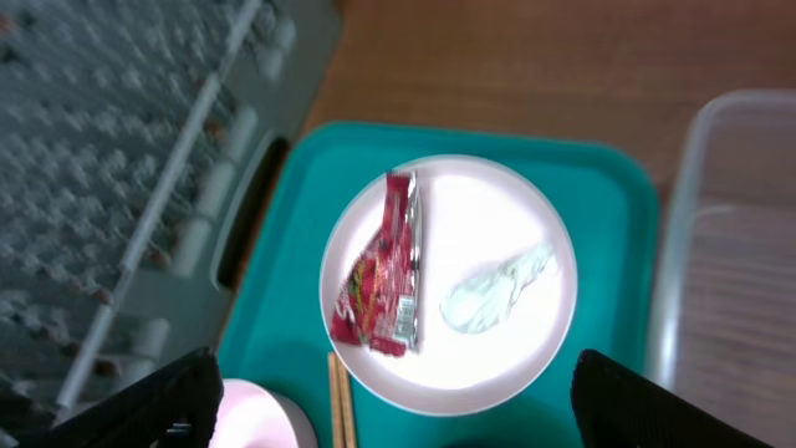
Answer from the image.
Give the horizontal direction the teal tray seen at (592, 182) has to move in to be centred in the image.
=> left
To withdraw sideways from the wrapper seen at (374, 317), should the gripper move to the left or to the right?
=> right
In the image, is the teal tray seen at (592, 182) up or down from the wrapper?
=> up
